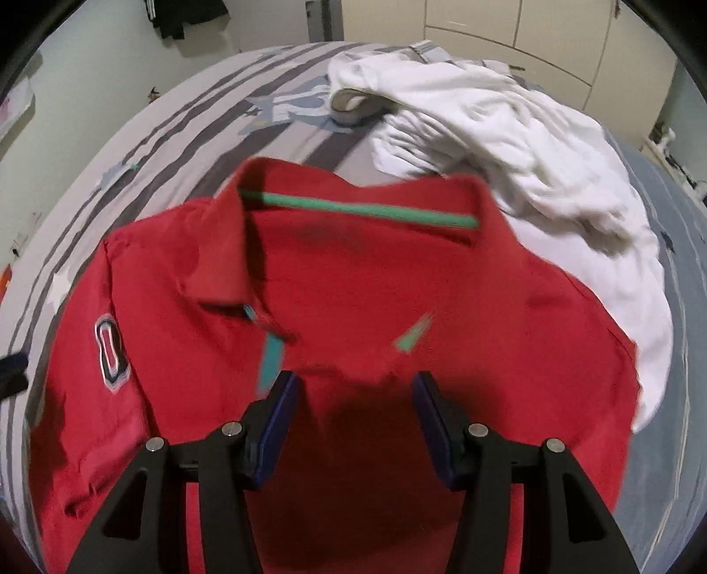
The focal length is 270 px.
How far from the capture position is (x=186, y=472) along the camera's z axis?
5.8cm

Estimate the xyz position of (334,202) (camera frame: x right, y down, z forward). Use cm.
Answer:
(-1.2, -6.6, 16.8)

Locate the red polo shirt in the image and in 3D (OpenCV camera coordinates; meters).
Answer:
(336,273), at (-0.010, -0.017, 0.153)

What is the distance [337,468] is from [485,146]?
0.677 ft

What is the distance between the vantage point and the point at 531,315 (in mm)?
132

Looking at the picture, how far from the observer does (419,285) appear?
143mm

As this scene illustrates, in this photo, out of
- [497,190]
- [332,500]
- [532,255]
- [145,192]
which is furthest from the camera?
[145,192]

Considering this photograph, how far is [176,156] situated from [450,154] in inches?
12.23

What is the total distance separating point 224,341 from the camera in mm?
136

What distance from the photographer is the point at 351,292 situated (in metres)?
0.15

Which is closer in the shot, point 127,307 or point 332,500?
point 332,500

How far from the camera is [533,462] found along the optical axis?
58 millimetres

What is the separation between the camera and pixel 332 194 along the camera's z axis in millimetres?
174

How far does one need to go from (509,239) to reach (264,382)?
5.94 inches

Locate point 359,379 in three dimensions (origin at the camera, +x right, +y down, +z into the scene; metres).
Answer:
(0.003, 0.035, 0.124)

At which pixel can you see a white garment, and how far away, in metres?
[508,145], 0.139 metres

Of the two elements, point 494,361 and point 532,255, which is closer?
point 494,361

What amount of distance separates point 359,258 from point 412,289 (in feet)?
0.12

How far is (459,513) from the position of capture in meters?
0.09
